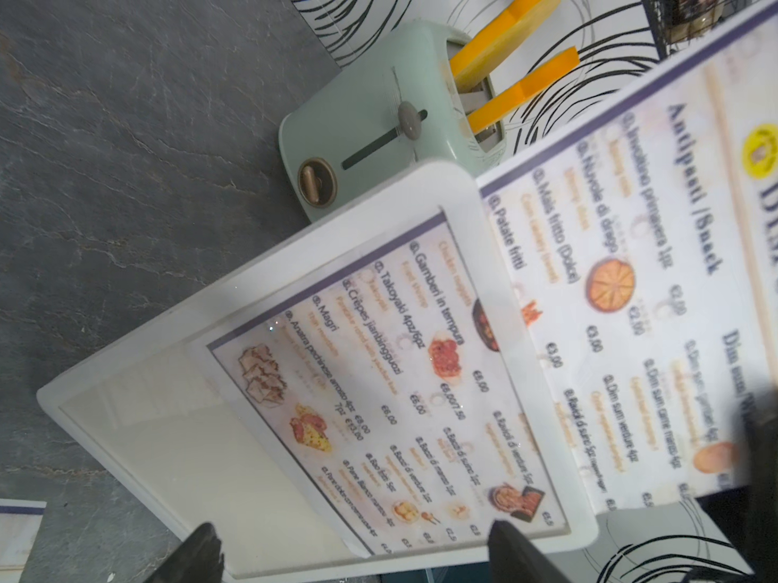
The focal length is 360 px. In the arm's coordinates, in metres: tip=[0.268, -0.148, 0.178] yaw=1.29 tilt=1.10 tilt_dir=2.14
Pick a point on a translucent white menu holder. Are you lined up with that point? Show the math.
Translucent white menu holder: at (155, 420)
Spot straight below the gripper: (123, 477)
Gap right in the image ≈ -0.007 m, after correcting for the viewing angle (in raw pixels, the point is right of the landing spot)
Gap up in the image ≈ 0.026 m
Image right, in the arm's axes = (cos(yaw), sin(yaw)) = (cos(1.29), sin(1.29)) = (0.277, 0.961)
Image up, in the arm's axes = (-sin(yaw), cos(yaw)) = (-0.961, 0.277)
Move = gap right × image right + gap up × image up = -0.007 × (0.277, 0.961) + 0.026 × (-0.961, 0.277) = (-0.027, 0.000) m
Target = tip + move = (0.268, -0.148) + (-0.027, 0.000) = (0.241, -0.148) m
Distance to move = √((-0.027)² + 0.000²) = 0.027 m
Lined up (within 0.02 m)? 0.027 ≥ 0.02, so no
